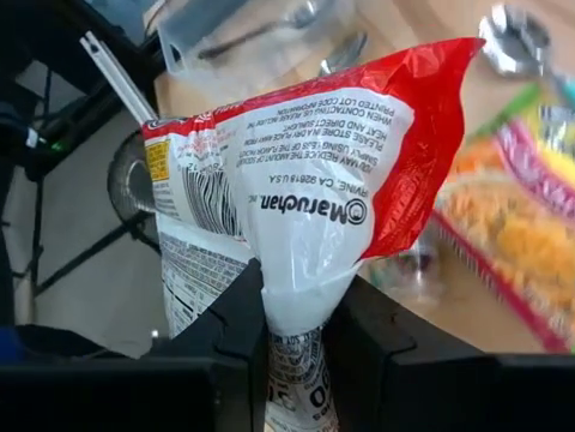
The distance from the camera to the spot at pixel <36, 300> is 198.5 centimetres.
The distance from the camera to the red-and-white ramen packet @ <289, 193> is 8.0 centimetres.
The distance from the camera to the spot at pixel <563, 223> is 20.2 centimetres.
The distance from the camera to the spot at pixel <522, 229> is 20.9 centimetres.
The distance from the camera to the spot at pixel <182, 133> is 12.0 centimetres.
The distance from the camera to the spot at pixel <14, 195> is 259.8 centimetres.
